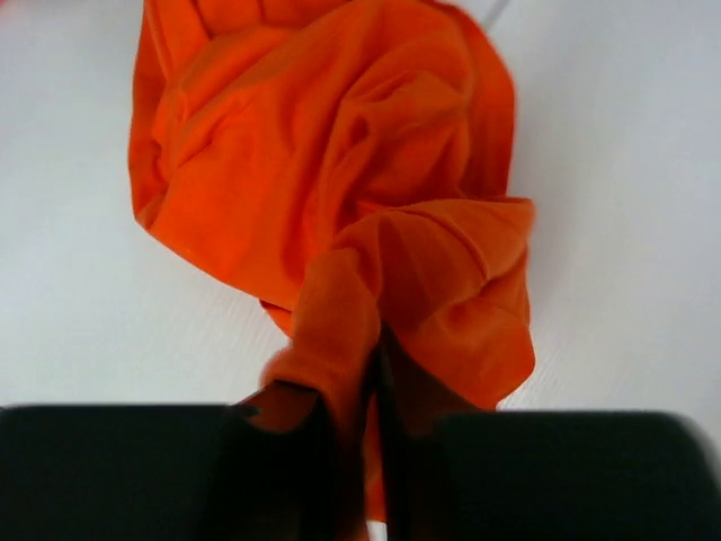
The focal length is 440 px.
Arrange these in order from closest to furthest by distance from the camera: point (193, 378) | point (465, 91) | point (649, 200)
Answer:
1. point (465, 91)
2. point (649, 200)
3. point (193, 378)

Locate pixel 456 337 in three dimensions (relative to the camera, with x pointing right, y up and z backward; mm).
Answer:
(34, -24, -165)

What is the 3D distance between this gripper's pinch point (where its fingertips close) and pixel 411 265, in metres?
0.026

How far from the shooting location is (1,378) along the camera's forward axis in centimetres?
32.4

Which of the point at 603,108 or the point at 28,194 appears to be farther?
the point at 28,194

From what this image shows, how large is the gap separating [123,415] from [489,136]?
25.0 cm

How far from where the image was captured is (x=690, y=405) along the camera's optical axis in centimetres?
25.2

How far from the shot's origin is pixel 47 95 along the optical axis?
30.9cm

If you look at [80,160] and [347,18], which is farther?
[80,160]

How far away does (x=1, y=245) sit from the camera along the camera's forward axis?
320 millimetres

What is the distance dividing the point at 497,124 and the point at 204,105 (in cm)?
16.6

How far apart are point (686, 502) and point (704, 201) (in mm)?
282

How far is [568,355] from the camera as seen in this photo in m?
0.261

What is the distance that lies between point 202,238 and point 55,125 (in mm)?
168

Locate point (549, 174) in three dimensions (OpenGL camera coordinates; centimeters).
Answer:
(10.9, 5.9, -26.0)

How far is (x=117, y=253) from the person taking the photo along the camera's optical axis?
305 mm

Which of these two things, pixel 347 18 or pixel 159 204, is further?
pixel 159 204

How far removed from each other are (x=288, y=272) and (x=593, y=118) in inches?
7.74

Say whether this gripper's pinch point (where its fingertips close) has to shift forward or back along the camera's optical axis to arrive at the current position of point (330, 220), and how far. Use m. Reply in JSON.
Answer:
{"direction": "forward", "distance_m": 0.065}

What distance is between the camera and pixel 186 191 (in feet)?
0.787

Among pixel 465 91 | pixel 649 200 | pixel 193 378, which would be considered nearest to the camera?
pixel 465 91

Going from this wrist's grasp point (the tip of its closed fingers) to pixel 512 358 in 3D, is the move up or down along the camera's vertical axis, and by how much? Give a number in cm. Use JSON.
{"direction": "down", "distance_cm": 2.1}

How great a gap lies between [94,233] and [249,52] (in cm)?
16.9

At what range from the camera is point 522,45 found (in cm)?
26.0

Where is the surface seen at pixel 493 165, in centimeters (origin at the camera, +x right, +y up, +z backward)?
(7.3, 6.2, -25.1)

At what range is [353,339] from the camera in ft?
0.355

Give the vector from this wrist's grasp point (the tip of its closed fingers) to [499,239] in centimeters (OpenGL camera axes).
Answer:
(5.8, 3.1, -3.7)
